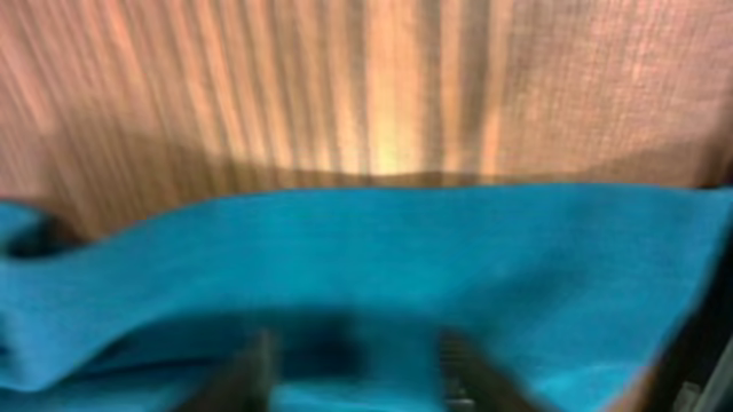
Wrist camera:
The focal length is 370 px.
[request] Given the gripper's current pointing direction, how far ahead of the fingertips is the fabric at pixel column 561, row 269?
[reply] 3.9 centimetres
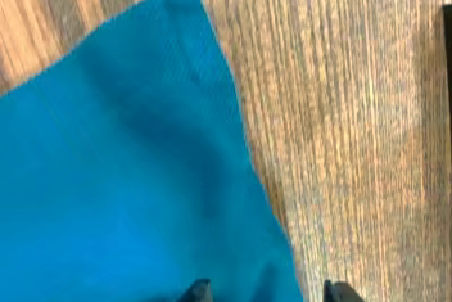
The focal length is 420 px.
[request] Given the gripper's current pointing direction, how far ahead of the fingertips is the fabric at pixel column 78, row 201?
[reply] 2.7 centimetres
